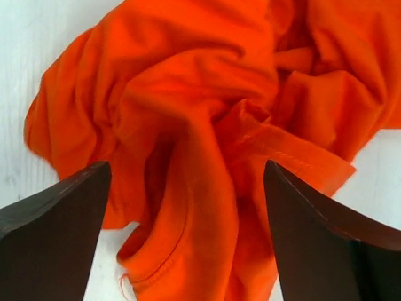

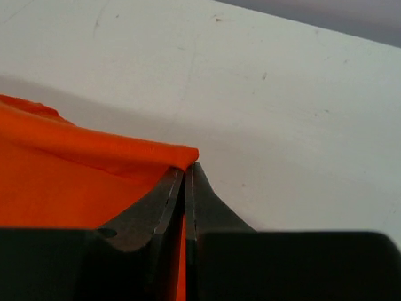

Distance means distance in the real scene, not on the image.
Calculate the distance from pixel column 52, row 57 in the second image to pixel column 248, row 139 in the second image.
9.1in
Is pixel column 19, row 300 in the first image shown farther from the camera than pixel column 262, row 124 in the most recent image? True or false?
false
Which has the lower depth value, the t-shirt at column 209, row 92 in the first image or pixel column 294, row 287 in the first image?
pixel column 294, row 287 in the first image
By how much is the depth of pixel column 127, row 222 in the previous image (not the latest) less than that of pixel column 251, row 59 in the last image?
3.4in
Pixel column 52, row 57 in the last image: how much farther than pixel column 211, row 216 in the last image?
11.1in
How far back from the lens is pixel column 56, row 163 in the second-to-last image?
8.8in
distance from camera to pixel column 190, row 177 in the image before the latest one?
8.2in
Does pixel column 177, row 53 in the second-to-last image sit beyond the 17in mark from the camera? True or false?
false
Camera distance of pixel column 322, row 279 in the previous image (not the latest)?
3.2in
